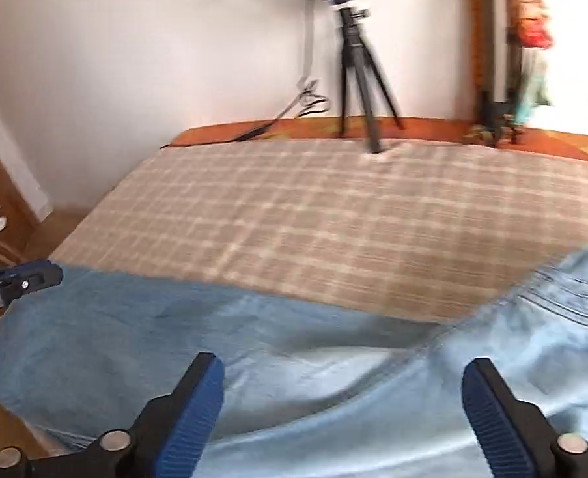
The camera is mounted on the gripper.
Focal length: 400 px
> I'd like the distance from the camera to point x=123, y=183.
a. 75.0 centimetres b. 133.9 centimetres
a.
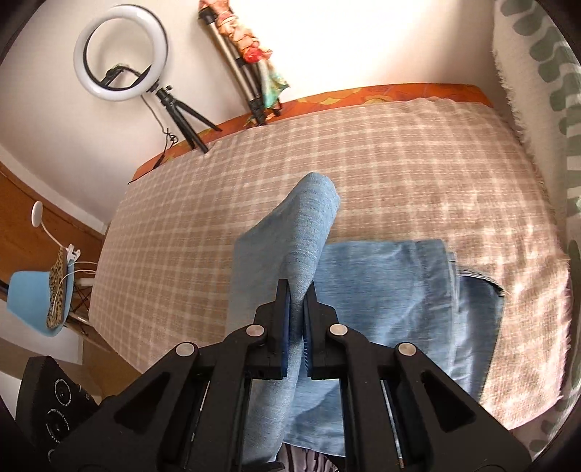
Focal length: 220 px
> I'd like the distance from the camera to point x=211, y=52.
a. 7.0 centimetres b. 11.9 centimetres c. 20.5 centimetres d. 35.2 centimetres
d.
